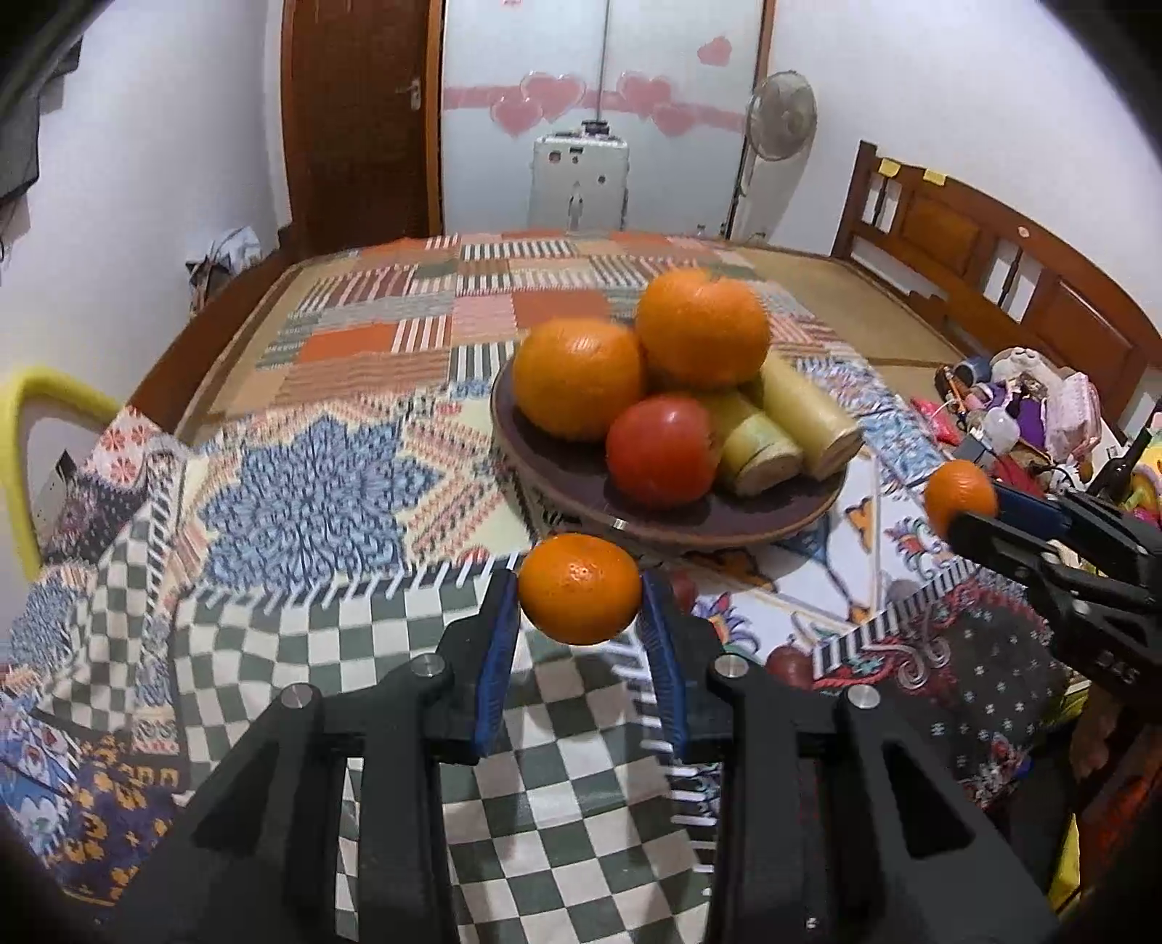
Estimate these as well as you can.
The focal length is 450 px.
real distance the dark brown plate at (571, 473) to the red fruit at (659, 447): 49 millimeters
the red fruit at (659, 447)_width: 44 millimeters
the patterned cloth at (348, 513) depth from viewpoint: 196 millimeters
